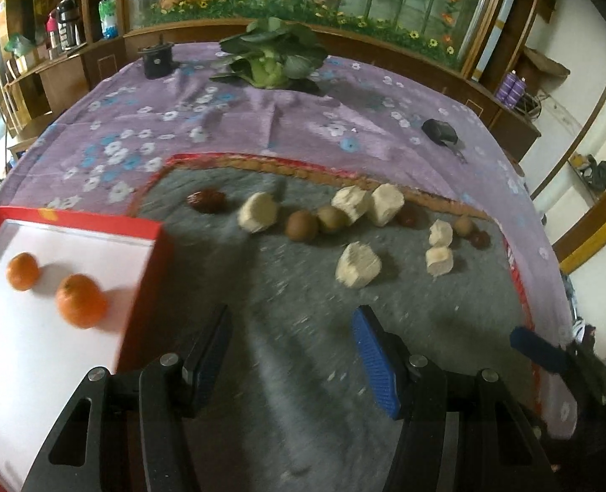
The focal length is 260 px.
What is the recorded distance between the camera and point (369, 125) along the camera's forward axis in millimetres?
297

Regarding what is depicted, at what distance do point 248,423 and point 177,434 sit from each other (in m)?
0.095

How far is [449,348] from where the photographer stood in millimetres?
169

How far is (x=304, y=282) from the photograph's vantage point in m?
0.179

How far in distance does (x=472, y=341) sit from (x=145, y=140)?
38.9 cm

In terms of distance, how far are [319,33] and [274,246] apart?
3.896 ft

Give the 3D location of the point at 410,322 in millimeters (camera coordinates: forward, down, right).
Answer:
(176, 57, 81)

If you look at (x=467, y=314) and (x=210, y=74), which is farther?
(x=210, y=74)

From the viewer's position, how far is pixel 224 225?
0.625ft

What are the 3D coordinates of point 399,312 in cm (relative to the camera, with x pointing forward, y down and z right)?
(17.9, 4.9, 7.2)

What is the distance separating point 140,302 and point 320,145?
23.7 centimetres

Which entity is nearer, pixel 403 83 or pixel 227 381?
pixel 227 381

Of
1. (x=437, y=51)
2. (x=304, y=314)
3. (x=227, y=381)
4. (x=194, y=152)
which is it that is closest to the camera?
(x=227, y=381)

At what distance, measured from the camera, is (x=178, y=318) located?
5.72 inches

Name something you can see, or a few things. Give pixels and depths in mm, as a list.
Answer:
- low wooden ledge (379, 42): 914 mm
- purple flowered tablecloth (253, 113): 292 mm

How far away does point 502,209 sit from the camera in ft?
0.963

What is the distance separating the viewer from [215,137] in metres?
0.257

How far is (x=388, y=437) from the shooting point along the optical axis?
0.128 m
